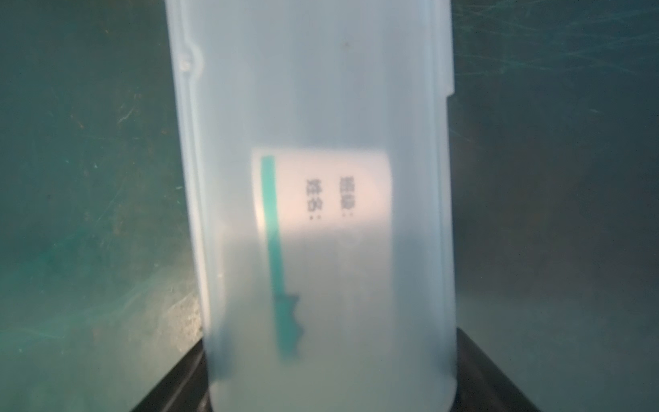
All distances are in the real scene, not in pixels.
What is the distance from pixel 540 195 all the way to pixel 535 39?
0.079 metres

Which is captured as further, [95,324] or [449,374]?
[95,324]

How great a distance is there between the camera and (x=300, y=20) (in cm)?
7.6

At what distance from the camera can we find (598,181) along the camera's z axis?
0.150 meters

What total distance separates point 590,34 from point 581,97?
3.1 cm

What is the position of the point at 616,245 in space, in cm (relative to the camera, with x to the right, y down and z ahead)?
(15.3, 2.0, 15.0)

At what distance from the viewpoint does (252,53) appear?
0.245 ft

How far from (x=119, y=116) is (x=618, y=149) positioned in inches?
11.09

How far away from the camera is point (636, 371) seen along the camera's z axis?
0.151 m

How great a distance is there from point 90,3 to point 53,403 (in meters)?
0.232

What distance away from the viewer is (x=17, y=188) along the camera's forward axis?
0.161 m

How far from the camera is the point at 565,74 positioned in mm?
149

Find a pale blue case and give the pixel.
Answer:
[312,136]

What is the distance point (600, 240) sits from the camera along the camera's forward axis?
150mm

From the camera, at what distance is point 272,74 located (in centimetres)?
7.5

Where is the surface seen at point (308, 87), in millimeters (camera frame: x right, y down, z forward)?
(-6, -31, 76)

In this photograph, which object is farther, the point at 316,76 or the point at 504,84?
the point at 504,84
